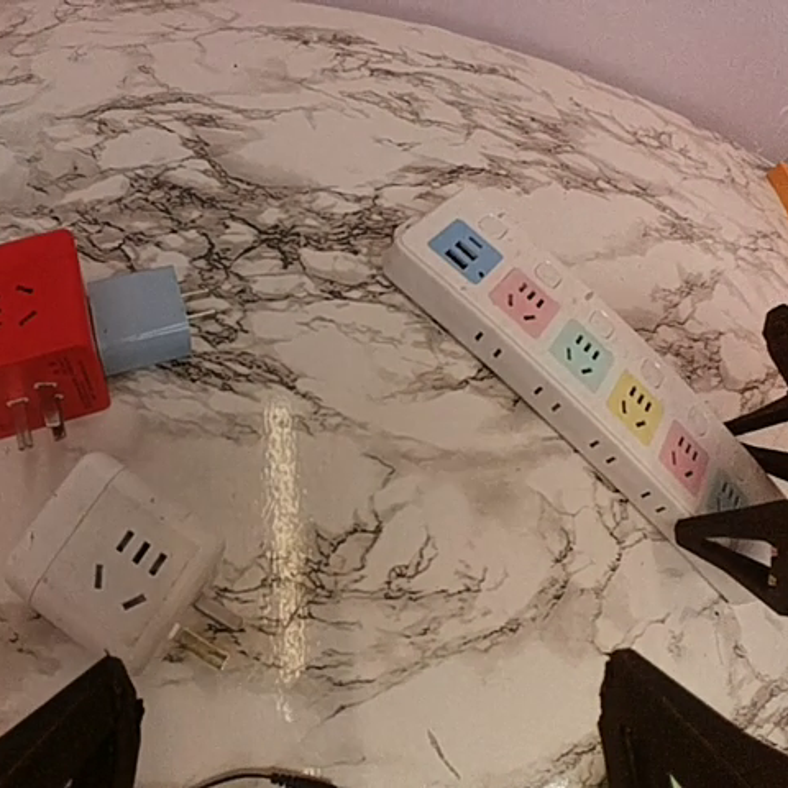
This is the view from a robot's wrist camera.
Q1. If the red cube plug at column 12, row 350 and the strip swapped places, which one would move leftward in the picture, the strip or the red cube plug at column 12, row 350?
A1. The strip

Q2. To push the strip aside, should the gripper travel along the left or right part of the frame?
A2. Right

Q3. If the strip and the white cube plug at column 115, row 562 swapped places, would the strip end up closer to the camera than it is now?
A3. Yes

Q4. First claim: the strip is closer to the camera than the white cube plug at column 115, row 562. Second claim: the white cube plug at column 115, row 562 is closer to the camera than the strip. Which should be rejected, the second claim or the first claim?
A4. The first claim

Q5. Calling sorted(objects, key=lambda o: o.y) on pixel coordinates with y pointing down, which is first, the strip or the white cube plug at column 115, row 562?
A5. The strip

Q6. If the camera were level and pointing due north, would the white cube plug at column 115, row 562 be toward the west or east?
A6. West

